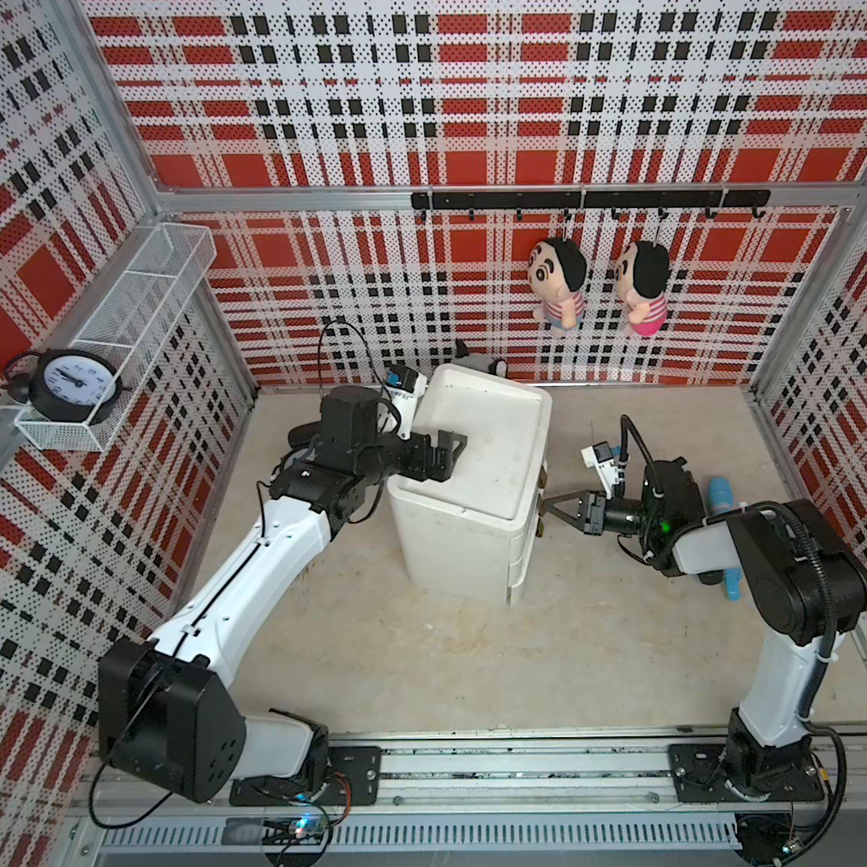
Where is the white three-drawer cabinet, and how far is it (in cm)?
(472, 532), 73.3 cm
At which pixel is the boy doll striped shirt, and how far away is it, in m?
(557, 267), 0.927 m
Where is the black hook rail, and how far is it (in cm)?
(520, 200), 90.5 cm
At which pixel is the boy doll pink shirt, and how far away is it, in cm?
(644, 269), 94.9 cm
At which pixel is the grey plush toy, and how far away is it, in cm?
(495, 365), 97.4 cm
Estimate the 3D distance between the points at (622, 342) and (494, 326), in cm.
29.4
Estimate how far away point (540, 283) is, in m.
0.95
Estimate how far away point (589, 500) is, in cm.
86.1
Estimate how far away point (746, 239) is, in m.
1.00
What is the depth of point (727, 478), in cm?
104.4
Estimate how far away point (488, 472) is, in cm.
79.5
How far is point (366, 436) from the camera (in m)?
0.62
